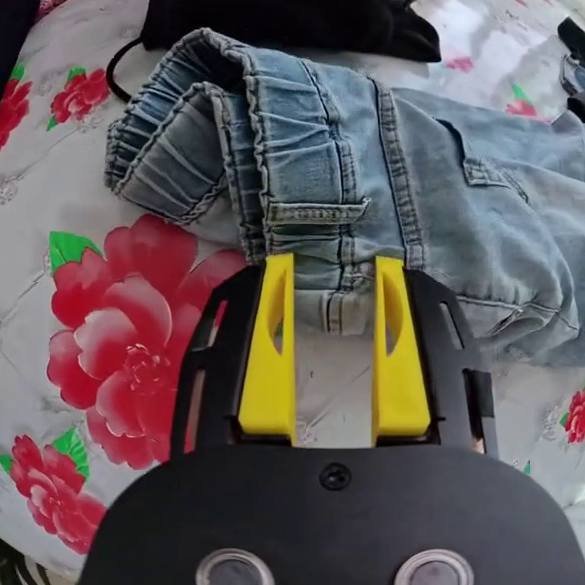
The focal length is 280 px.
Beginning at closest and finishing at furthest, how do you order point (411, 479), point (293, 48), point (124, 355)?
point (411, 479), point (124, 355), point (293, 48)

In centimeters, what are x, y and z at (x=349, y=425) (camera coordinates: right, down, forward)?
(3.7, 9.5, 18.6)

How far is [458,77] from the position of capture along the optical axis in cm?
23.7

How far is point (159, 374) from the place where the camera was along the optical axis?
0.590ft

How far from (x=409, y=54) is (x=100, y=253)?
0.361 metres

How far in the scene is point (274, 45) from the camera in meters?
0.210

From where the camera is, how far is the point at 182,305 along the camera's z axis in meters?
0.185

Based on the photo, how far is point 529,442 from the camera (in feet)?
0.639

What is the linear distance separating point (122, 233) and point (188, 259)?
57mm

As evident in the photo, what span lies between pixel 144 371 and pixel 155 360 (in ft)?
0.040

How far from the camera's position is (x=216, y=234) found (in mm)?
177

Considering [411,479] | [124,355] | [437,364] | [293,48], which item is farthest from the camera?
[293,48]

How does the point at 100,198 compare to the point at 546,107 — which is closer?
the point at 100,198

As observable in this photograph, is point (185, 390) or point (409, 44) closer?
point (185, 390)

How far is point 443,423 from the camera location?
0.059 metres

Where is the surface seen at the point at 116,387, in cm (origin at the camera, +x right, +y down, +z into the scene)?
(-12.6, 6.9, 17.7)

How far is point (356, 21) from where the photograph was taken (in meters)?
0.176

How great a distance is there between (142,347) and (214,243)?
8.7cm

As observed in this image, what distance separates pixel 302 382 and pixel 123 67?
13.01 inches

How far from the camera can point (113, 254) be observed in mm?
184

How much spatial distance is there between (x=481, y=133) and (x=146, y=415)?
0.400 m

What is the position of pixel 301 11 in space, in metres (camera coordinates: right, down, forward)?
(-0.004, -0.224, 0.155)
